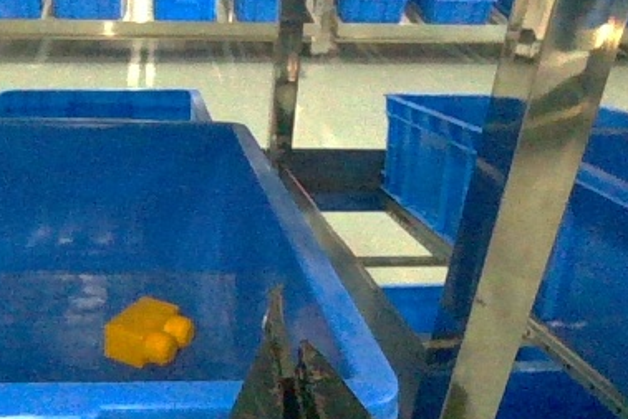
Q: How wide does the hand have to open to take the yellow block? (Unit: inches) Answer in a sentence.
A: A grasp on the yellow block requires a jaw opening of about 2.6 inches.
Q: Given the yellow block and the big blue bin, return the one closer to the camera. Answer in a sentence.
A: Between the yellow block and the big blue bin, the one that comes first in depth is the big blue bin.
